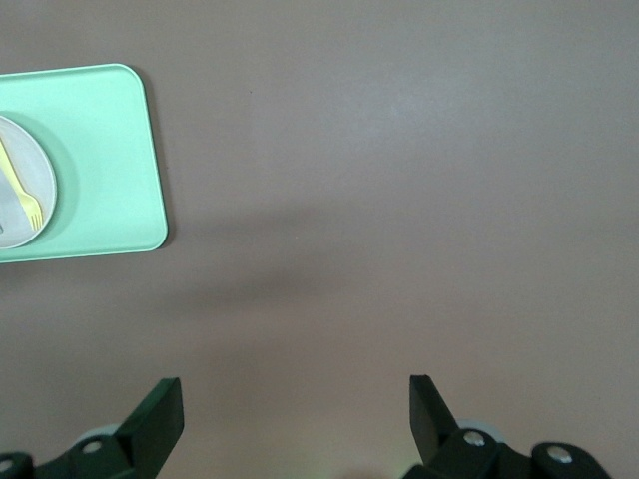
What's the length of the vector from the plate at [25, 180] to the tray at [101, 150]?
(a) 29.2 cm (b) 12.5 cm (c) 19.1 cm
b
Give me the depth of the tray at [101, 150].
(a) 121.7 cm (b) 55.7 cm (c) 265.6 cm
b
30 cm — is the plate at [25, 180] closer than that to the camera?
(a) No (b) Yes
a
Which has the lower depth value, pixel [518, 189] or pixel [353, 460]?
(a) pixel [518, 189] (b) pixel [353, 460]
a
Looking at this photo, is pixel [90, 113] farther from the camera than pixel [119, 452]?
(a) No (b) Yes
b
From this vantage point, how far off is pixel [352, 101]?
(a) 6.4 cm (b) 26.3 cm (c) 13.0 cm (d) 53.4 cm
d
